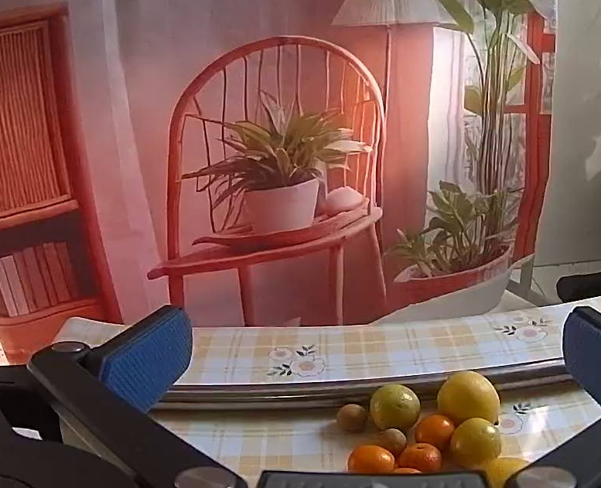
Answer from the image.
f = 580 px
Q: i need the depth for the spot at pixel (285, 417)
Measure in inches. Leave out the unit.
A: 22.2
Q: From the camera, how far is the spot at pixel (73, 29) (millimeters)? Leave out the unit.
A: 721
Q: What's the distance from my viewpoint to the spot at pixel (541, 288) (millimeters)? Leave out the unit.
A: 1591
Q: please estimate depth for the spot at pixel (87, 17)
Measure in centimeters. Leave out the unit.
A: 72.4
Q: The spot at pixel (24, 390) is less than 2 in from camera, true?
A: no
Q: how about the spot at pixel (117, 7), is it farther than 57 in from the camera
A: no
